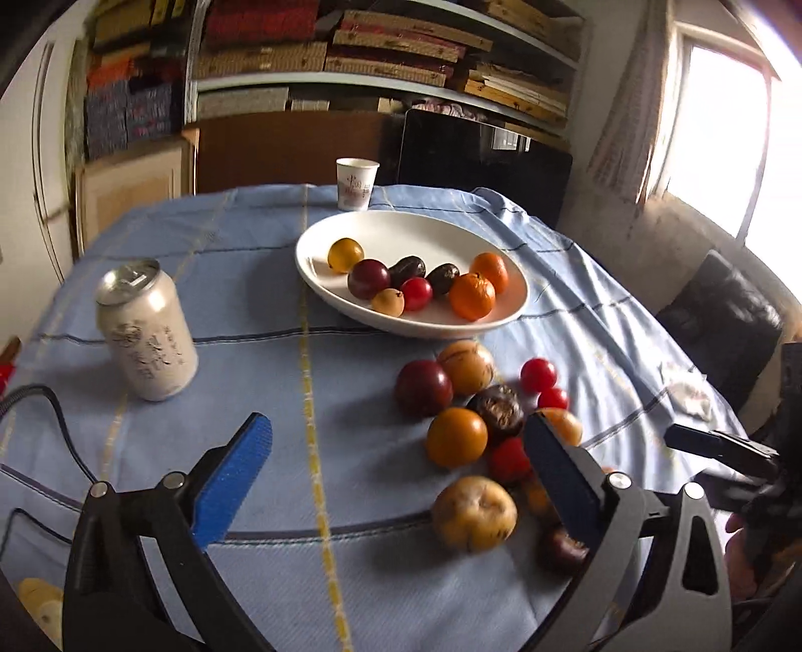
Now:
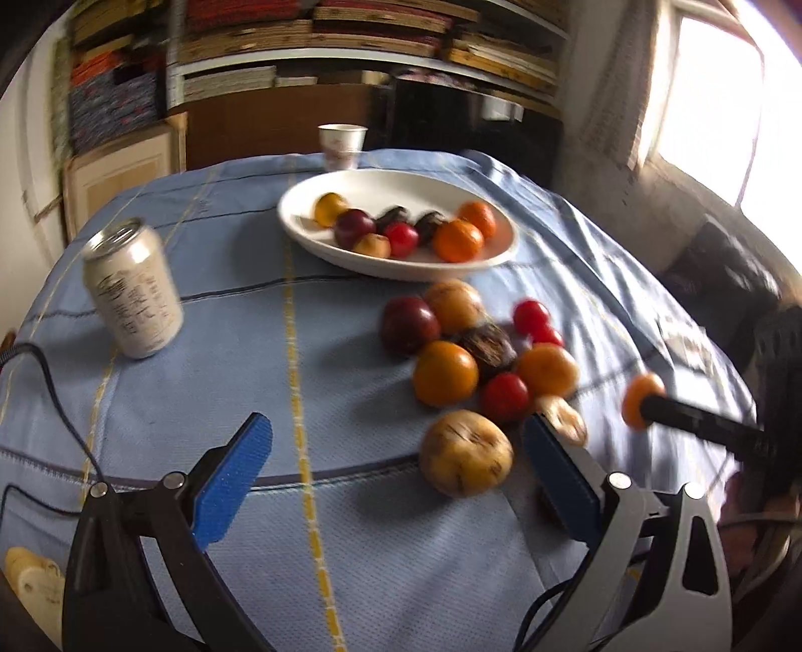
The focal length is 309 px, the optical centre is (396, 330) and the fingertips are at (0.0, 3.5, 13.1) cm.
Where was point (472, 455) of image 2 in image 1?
[481, 521]
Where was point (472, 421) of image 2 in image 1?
[483, 487]
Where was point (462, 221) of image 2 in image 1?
[476, 276]
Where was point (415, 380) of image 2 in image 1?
[428, 442]
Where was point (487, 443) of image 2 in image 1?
[496, 508]
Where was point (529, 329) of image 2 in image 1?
[537, 388]
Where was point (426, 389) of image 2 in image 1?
[439, 451]
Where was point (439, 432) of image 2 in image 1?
[452, 498]
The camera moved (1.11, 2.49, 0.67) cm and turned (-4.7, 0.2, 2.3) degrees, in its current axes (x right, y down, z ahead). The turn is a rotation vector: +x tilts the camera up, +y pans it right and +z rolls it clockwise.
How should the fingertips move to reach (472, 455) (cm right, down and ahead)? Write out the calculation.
Same point in image 1: (481, 521)
Lens distortion: too large to triangulate
Estimated depth ≈ 12.9 cm
Right of the camera ≈ 3.4 cm
Down from the camera ≈ 5.7 cm
Offset = (right, down, depth) − fingertips = (3.4, 5.7, 12.9) − (0.0, 3.5, 13.1) = (3.4, 2.2, -0.2) cm
Between the fingers? no
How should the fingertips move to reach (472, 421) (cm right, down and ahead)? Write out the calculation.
Same point in image 1: (483, 487)
Lens distortion: too large to triangulate
Estimated depth ≈ 14.6 cm
Right of the camera ≈ 3.8 cm
Down from the camera ≈ 4.5 cm
Offset = (right, down, depth) − fingertips = (3.8, 4.5, 14.6) − (0.0, 3.5, 13.1) = (3.8, 1.0, 1.5) cm
Between the fingers? maybe
